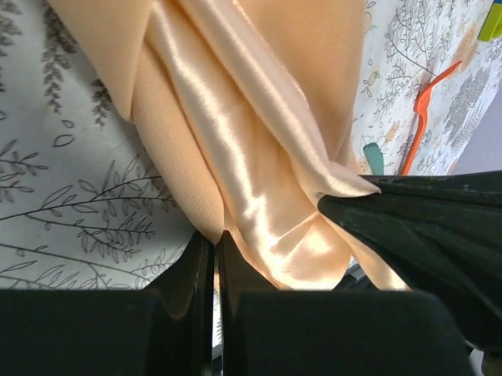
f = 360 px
Is the orange utensil @ (424,97) still farther away than 24 centimeters along the line the tool tip is pointing? Write 1 for yes and 0 for no.
Answer:
0
What's the sideways correction so the jaws line up with the orange utensil @ (424,97) in cm?
Answer:
Right: 16.8 centimeters.
